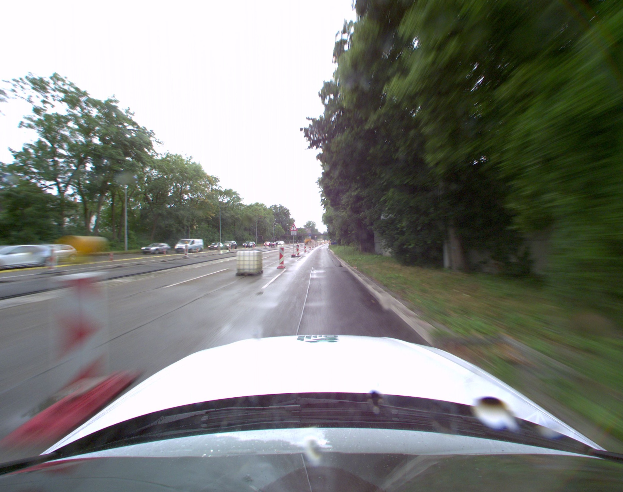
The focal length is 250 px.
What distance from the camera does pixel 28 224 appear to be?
22.2 meters

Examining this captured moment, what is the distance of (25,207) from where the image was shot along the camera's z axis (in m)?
22.1

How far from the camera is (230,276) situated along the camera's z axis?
11.5 metres

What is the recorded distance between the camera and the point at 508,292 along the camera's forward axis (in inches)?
223

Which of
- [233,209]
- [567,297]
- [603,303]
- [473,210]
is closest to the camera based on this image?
[603,303]

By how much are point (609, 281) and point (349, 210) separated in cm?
1770

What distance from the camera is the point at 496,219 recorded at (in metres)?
8.87

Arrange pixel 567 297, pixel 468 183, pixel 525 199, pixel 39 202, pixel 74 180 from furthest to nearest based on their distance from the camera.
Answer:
pixel 74 180
pixel 39 202
pixel 468 183
pixel 525 199
pixel 567 297

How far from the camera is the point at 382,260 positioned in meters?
14.5

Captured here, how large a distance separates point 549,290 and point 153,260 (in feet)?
80.2

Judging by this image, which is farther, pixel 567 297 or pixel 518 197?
pixel 518 197

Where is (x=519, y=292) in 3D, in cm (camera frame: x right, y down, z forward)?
(468, 103, 562)

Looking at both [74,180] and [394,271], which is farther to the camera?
[74,180]

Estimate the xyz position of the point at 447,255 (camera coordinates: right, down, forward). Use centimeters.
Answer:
(555, 38, 1023)

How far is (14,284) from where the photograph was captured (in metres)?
9.65

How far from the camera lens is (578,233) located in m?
3.90

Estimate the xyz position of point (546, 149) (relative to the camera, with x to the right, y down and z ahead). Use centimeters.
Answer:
(382, -155, 400)

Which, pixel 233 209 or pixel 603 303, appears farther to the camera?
pixel 233 209

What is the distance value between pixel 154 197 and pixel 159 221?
233 inches

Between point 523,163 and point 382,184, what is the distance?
18.9ft

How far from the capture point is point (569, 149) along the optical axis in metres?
3.85

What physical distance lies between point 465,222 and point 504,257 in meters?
1.74

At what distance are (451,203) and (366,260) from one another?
6.78 meters
